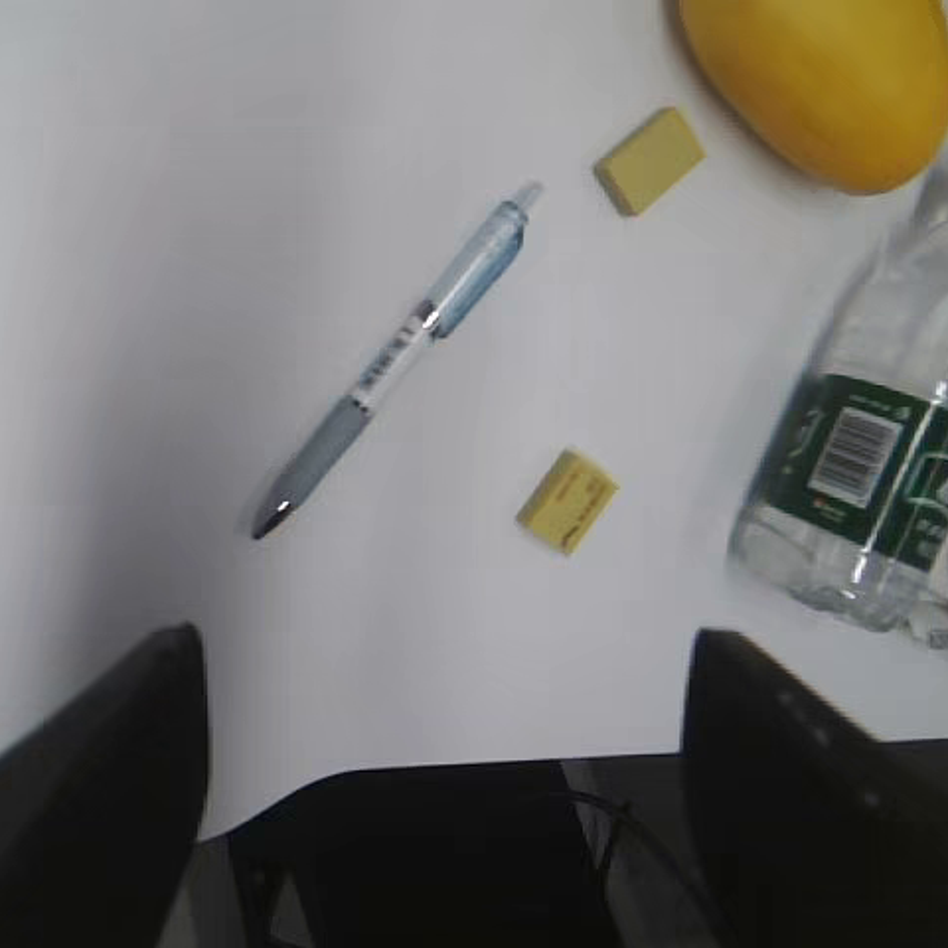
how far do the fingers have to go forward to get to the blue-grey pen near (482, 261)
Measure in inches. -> 8.5 inches
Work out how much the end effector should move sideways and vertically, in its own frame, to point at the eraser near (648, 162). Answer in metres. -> 0.071 metres right; 0.042 metres up
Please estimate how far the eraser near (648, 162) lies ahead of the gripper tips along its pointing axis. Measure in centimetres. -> 23.4 centimetres
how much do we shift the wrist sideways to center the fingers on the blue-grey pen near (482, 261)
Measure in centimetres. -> 1.6 centimetres right
